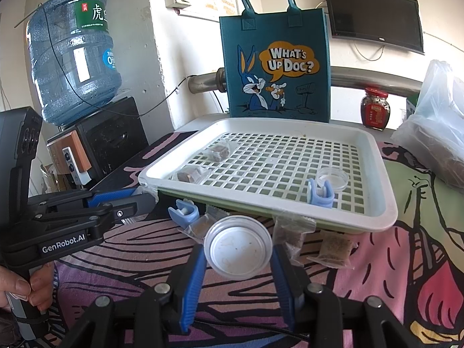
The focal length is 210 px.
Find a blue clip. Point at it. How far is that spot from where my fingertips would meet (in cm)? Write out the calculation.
Where the fingertips would meet: pixel (240, 252), depth ~ 12.9 cm
Blue clip: pixel (186, 213), depth ~ 22.4 cm
Ahead = object depth - fingertip depth = 22.4 - 12.9 = 9.5 cm
Right of the fingertips ~ -5.9 cm
Down from the fingertips ~ -1.7 cm
Total distance = sqrt(ahead**2 + right**2 + down**2) = sqrt(9.5**2 + (-5.9)**2 + (-1.7)**2) = 11.3 cm
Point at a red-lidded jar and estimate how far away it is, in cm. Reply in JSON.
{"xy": [375, 107], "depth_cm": 37.9}
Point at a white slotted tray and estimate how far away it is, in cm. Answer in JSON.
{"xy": [264, 176], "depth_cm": 26.5}
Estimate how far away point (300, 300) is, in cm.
7.1
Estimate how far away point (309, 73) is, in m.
0.38
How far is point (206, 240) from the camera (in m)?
0.13
